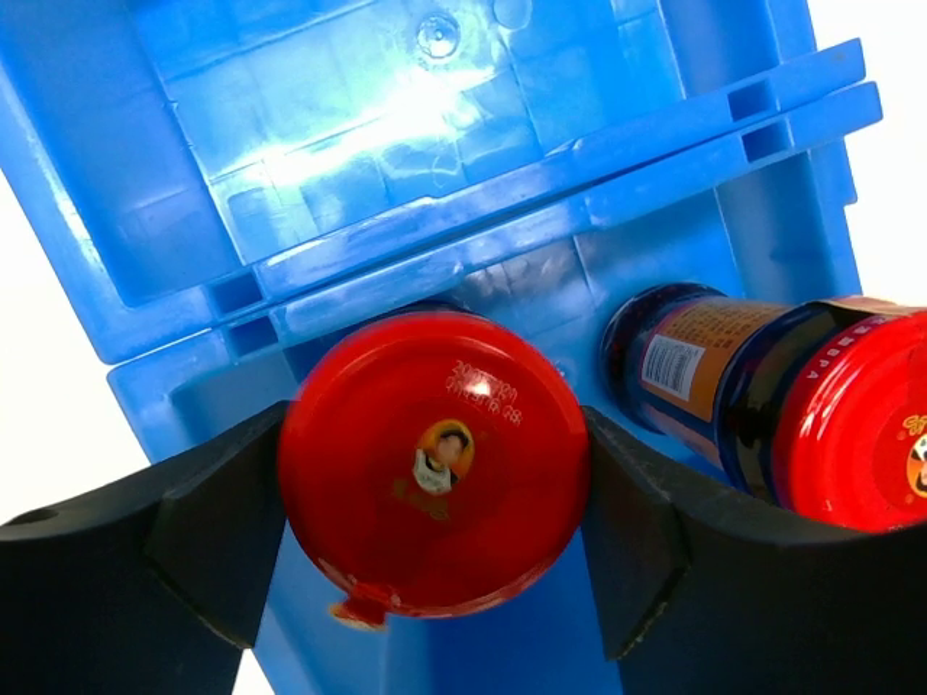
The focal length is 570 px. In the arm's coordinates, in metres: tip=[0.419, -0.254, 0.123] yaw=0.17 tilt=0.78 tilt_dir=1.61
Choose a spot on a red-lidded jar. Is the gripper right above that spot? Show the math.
Red-lidded jar: at (432, 436)
Spot straight below the gripper: (432, 416)
Error right in the picture: about -0.002 m
Error up in the picture: about 0.003 m
Picture right, in the arm's axes = (cos(yaw), sin(yaw)) = (cos(0.17), sin(0.17)) = (0.986, 0.169)
Picture up, in the arm's axes = (-sin(yaw), cos(yaw)) = (-0.169, 0.986)
Move = error right * picture right + error up * picture up = -0.002 * (0.986, 0.169) + 0.003 * (-0.169, 0.986) = (-0.002, 0.003) m
New position = tip + move = (0.419, -0.254) + (-0.002, 0.003) = (0.417, -0.251) m
Distance to move = sqrt((-0.002)^2 + 0.003^2) = 0.004 m
Lined up (within 0.02 m)? 0.004 < 0.02, so yes
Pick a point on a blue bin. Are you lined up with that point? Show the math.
Blue bin: at (364, 145)
Spot straight below the gripper: (432, 416)
Error right in the picture: about -0.020 m
Error up in the picture: about 0.093 m
Picture right, in the arm's axes = (cos(yaw), sin(yaw)) = (cos(0.17), sin(0.17)) = (0.986, 0.169)
Picture up, in the arm's axes = (-sin(yaw), cos(yaw)) = (-0.169, 0.986)
Move = error right * picture right + error up * picture up = -0.020 * (0.986, 0.169) + 0.093 * (-0.169, 0.986) = (-0.035, 0.088) m
New position = tip + move = (0.419, -0.254) + (-0.035, 0.088) = (0.384, -0.166) m
Distance to move = sqrt((-0.035)^2 + 0.088^2) = 0.095 m
Lined up (within 0.02 m)? 0.095 >= 0.02, so no
